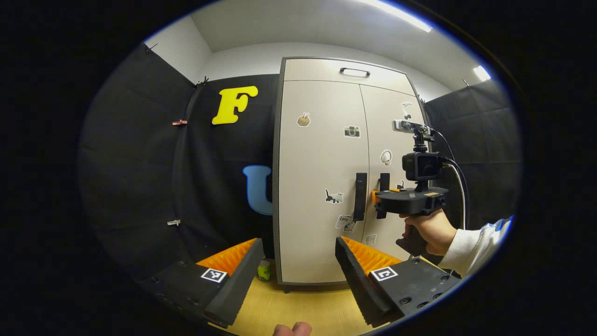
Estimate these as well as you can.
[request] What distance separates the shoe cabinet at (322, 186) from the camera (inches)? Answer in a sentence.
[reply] From the lens, the shoe cabinet at (322, 186) is about 15.8 in away.
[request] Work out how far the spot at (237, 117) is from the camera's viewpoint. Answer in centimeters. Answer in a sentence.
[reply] Measured from the camera, the spot at (237, 117) is 80.2 cm away.
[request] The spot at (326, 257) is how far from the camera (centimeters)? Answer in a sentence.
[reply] The range from the camera to the spot at (326, 257) is 40.1 cm.
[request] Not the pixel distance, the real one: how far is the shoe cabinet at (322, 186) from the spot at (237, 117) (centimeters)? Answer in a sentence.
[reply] A straight line from the shoe cabinet at (322, 186) to the spot at (237, 117) would be 72.1 cm long.
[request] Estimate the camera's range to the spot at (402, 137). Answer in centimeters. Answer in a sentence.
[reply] The spot at (402, 137) sits 39.3 cm from the camera.
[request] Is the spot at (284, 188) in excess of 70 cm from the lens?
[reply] no
